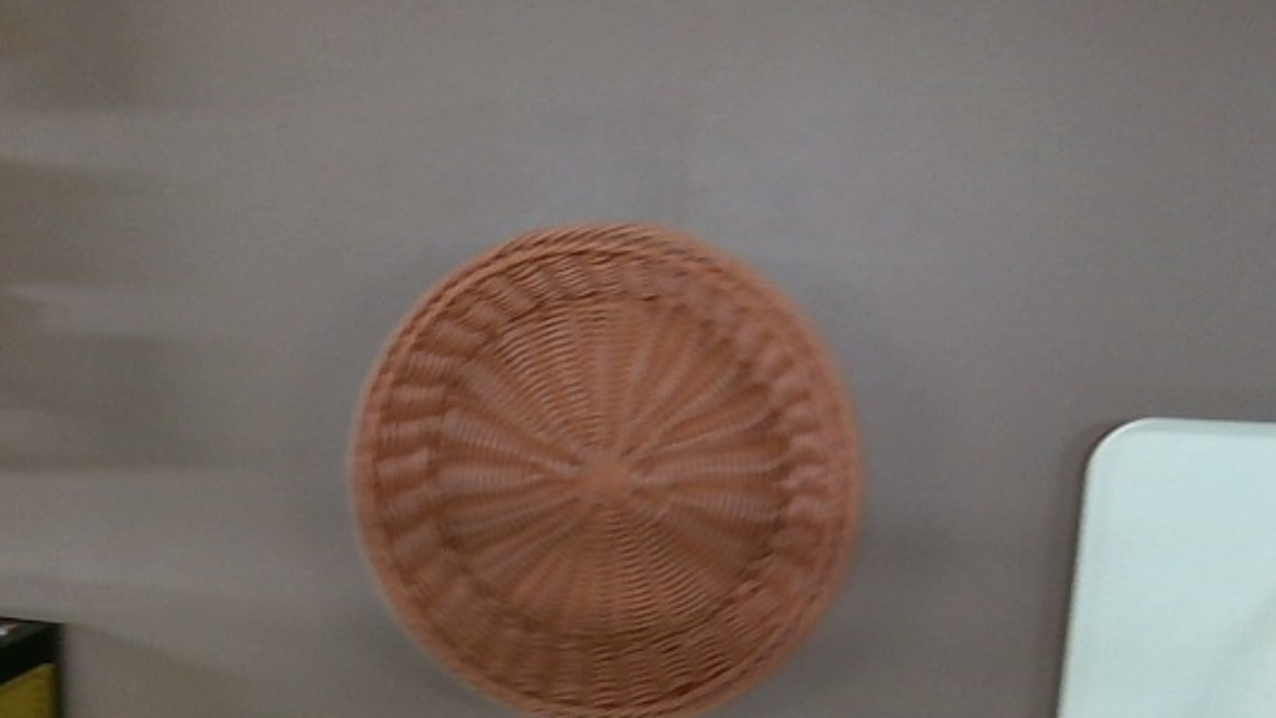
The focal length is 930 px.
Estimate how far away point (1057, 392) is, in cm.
56.1
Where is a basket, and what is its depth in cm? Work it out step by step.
Location: (609, 452)
Edge pixels: (354, 475), (859, 475)
Apparent span = 859 - 354 = 505 px
Real span: about 29.0 cm
Distance from the camera = focal length * real span / apparent span = 930 * 29.0 / 505 = 53.4 cm
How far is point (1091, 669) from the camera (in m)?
0.585
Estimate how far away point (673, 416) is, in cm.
56.1
